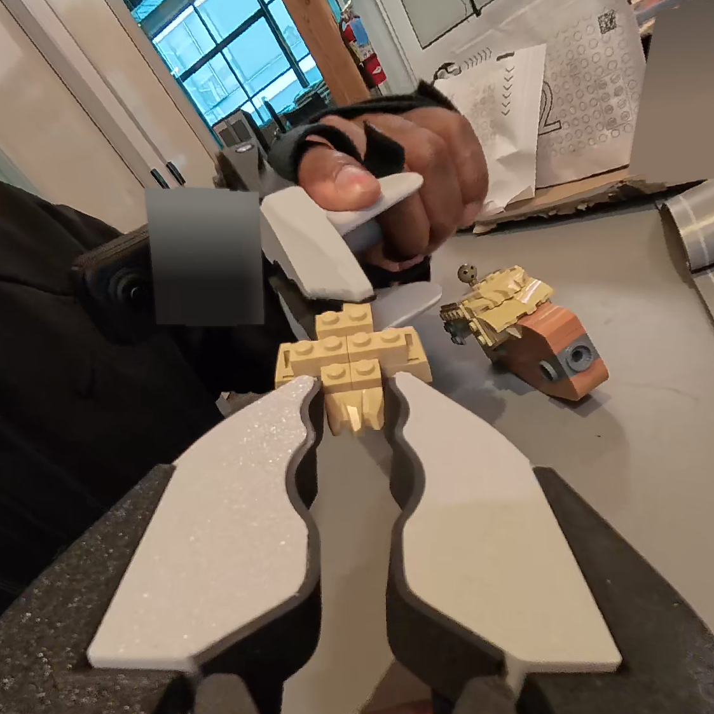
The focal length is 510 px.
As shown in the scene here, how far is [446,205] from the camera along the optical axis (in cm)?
23.6

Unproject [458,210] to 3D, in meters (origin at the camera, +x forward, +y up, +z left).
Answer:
(0.241, 0.064, -0.045)

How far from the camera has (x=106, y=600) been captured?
6.6cm

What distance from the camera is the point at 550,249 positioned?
38.2 cm

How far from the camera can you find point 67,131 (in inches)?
113.48

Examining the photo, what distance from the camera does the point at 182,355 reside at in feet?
1.29

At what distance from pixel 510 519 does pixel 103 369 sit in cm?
30.9

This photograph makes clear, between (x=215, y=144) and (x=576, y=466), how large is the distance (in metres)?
4.54

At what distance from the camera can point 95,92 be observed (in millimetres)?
3055

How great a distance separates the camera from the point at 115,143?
3.17 m

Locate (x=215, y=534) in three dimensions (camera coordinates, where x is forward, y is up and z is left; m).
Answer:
(0.077, -0.028, 0.022)

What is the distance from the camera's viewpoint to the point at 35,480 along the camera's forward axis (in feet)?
0.84

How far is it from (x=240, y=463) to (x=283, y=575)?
28 millimetres

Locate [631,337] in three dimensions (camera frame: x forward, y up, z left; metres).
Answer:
(0.257, 0.008, -0.135)

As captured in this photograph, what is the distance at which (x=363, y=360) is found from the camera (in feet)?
0.46

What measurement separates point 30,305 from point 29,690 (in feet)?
1.02
